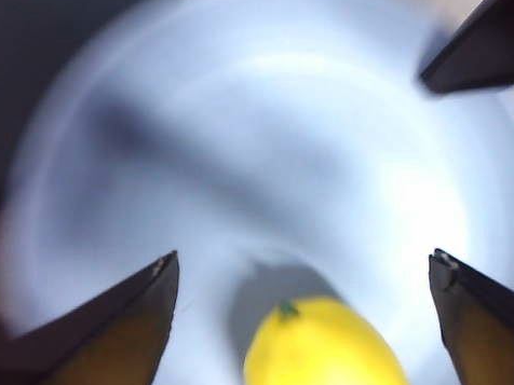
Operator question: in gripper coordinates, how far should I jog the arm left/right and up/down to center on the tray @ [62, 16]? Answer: 14.6 centimetres to the left; 5.3 centimetres up
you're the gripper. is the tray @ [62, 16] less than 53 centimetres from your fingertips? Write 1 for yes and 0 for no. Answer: 1
